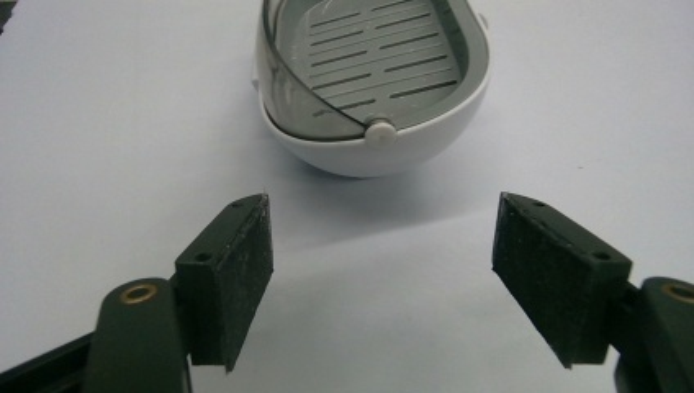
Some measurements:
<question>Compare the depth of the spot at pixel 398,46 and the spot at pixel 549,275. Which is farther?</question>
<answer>the spot at pixel 398,46</answer>
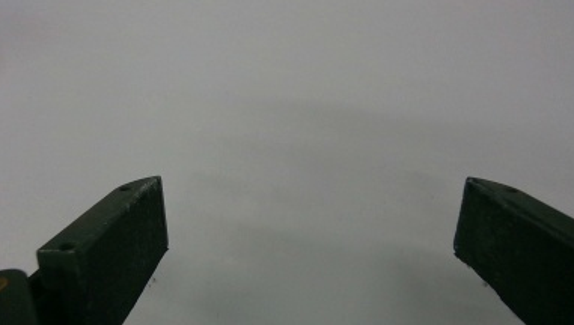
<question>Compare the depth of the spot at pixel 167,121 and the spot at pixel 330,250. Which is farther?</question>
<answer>the spot at pixel 167,121</answer>
